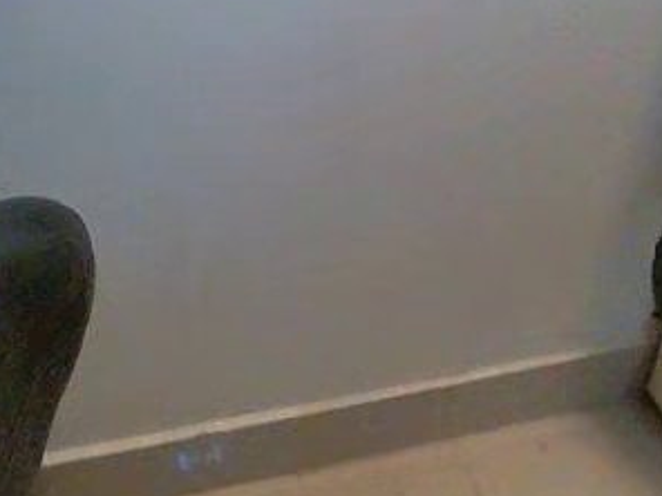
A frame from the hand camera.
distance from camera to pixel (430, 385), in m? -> Close to 0.985 m.
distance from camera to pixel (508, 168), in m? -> Close to 0.837 m.
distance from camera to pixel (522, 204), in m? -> Close to 0.868 m.
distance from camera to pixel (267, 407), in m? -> Close to 0.949 m.
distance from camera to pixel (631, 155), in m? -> Close to 0.867 m.
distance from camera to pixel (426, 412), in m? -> Close to 1.003 m.
